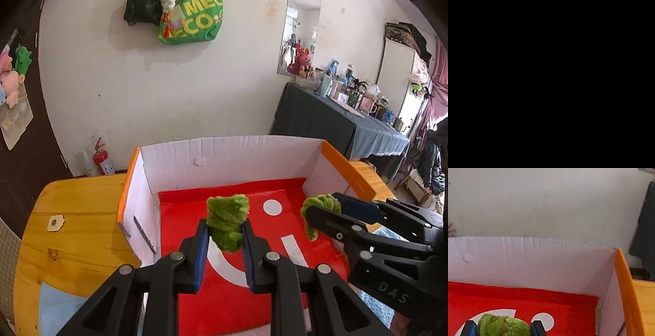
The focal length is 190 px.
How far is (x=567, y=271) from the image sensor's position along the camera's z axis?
23.7 centimetres

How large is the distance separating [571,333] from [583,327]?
2.1cm

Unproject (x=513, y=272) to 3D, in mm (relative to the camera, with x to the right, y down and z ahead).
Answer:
(-51, 28, 248)

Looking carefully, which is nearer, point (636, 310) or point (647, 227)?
point (636, 310)

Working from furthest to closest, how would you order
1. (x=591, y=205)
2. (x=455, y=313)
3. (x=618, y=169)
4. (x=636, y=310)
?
(x=591, y=205) → (x=618, y=169) → (x=455, y=313) → (x=636, y=310)

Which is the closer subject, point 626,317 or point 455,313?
point 626,317

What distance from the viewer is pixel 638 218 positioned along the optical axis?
1.172 meters

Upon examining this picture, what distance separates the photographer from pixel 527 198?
3.764 ft

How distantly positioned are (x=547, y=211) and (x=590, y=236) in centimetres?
34.2

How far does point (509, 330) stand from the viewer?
0.099 meters

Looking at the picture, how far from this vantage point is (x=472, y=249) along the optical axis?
0.234m

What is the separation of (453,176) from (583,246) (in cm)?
117.6

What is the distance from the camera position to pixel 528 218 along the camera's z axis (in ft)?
4.035

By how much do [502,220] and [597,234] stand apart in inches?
26.09

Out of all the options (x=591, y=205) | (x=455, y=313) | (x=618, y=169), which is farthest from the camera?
(x=591, y=205)

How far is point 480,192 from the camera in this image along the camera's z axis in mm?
1117

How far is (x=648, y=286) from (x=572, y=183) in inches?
35.05

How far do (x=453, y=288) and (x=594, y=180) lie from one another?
102.5cm

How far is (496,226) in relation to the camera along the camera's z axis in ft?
4.168

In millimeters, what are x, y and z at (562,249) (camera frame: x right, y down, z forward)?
(13, -4, 222)

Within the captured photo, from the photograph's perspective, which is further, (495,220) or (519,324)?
(495,220)

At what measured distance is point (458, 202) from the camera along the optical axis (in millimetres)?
1154

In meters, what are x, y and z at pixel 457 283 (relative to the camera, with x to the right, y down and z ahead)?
(-0.147, 0.048, 0.262)
